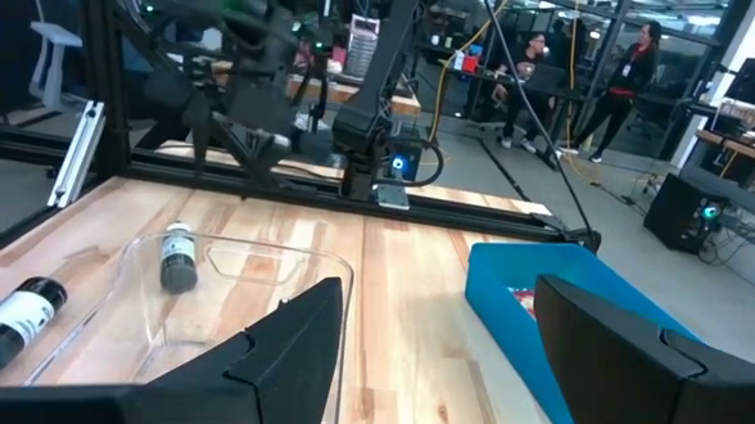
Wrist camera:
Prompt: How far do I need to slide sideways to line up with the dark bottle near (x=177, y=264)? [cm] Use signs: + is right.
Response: -24.3

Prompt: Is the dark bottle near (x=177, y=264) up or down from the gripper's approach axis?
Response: down

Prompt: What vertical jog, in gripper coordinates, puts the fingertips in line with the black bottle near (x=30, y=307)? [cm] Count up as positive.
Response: -12.0

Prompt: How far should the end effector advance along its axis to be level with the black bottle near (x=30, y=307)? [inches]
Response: 7.4

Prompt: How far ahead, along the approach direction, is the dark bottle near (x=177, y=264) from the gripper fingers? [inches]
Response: 10.9

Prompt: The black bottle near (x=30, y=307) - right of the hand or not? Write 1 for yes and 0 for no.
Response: 0

